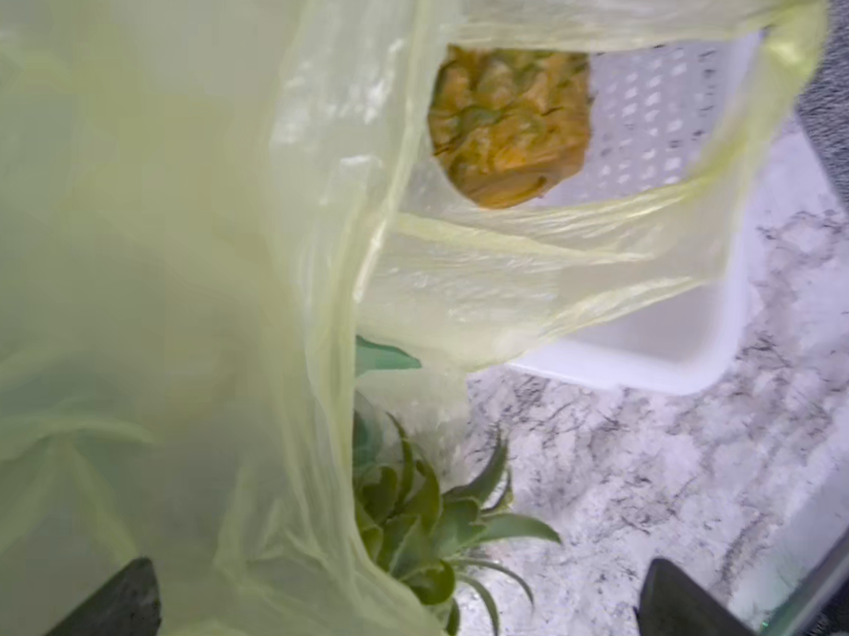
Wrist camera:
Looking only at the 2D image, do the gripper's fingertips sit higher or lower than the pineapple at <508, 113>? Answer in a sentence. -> In the 2D image, the gripper's fingertips appear lower than the pineapple at <508, 113>.
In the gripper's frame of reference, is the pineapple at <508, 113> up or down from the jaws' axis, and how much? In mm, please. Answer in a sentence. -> It's 62 millimetres up.
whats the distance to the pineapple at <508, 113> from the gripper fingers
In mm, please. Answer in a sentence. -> The gap is 176 millimetres.
